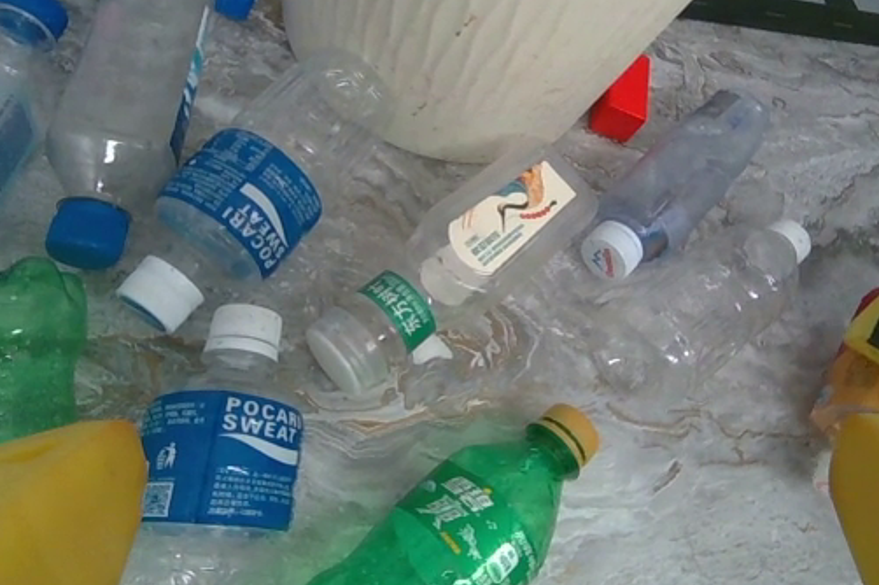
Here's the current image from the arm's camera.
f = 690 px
**Question:** Which of the small red block and the green bottle is closer to the fingertips of the robot arm?
**Answer:** Nearer: the green bottle

